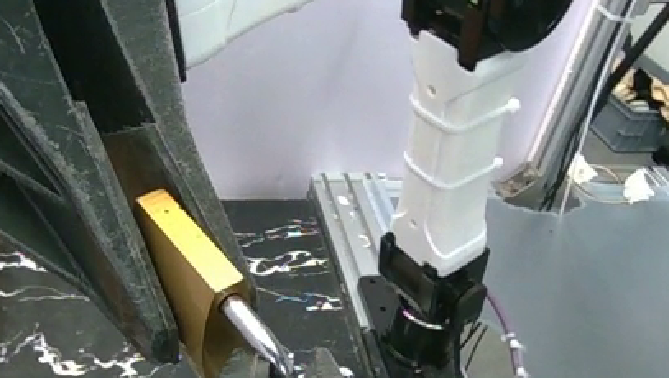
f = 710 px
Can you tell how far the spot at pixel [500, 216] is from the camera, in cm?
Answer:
The camera is 90.0 cm from the spot at pixel [500, 216].
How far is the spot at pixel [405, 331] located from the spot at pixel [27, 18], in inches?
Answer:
It's about 21.0 in.
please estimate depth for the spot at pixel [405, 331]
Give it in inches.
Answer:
It's about 24.8 in away.
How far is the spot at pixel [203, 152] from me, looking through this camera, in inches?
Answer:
32.6 in or so.
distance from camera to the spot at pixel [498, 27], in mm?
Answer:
Estimated at 408 mm.
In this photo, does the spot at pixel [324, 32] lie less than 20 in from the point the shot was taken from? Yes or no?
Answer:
no
